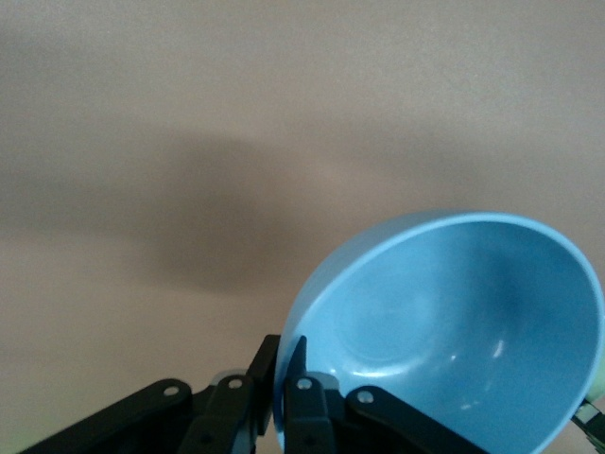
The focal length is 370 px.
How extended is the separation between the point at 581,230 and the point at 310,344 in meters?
0.337

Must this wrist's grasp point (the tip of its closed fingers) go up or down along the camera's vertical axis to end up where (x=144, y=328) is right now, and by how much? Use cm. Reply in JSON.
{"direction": "down", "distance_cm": 2.9}

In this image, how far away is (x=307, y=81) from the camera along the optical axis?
0.275 meters

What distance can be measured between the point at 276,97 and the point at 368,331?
184 millimetres

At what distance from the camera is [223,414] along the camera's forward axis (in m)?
0.095

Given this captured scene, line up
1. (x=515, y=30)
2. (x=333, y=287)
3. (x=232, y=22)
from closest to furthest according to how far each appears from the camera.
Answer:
1. (x=333, y=287)
2. (x=232, y=22)
3. (x=515, y=30)

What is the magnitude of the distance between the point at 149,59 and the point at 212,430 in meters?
0.254

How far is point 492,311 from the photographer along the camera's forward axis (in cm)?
18.7

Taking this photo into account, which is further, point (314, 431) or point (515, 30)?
point (515, 30)

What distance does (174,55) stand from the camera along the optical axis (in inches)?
10.11

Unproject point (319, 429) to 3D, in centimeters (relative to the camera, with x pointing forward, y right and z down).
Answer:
(8.9, 0.4, 4.9)

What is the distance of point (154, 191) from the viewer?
11.53 inches

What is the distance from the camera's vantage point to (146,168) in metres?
0.285

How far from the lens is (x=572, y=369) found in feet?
0.522

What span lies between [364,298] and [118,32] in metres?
0.239

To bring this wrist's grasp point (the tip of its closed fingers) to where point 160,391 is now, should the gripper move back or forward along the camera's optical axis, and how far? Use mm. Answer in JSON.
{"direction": "back", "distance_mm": 53}

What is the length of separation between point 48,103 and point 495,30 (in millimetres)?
335

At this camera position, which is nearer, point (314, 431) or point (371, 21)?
point (314, 431)

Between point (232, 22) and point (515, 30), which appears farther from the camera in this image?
point (515, 30)

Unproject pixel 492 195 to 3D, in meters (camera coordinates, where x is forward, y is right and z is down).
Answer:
(0.334, 0.172, -0.033)

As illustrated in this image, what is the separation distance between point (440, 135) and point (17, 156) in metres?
0.330

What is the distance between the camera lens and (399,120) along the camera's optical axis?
296mm

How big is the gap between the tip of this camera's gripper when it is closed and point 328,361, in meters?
0.032

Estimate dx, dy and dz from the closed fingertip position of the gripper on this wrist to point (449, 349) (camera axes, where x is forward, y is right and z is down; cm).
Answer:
(3.3, 8.8, 0.2)

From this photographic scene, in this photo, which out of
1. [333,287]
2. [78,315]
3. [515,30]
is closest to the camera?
[333,287]

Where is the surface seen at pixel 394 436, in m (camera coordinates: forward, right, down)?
(0.094, 0.023, 0.053)

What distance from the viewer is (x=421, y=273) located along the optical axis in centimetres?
18.3
